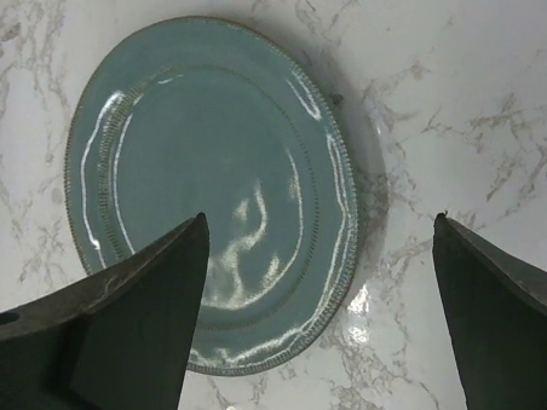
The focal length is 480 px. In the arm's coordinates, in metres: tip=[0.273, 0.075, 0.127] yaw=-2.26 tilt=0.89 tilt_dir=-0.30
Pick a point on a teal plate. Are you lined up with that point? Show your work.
Teal plate: at (197, 119)
Spot straight below the gripper: (410, 189)
Error right in the image: about -0.132 m
Error up in the image: about 0.039 m
Image right, in the arm's axes = (cos(yaw), sin(yaw)) = (cos(-2.26), sin(-2.26)) = (-0.636, -0.772)
Image up, in the arm's axes = (-sin(yaw), cos(yaw)) = (0.772, -0.636)
Move = error right * image right + error up * image up = -0.132 * (-0.636, -0.772) + 0.039 * (0.772, -0.636) = (0.114, 0.077) m
New position = tip + move = (0.273, 0.075) + (0.114, 0.077) = (0.387, 0.152) m
Distance to move = sqrt(0.114^2 + 0.077^2) = 0.138 m
Lined up (within 0.02 m)? 0.138 >= 0.02, so no
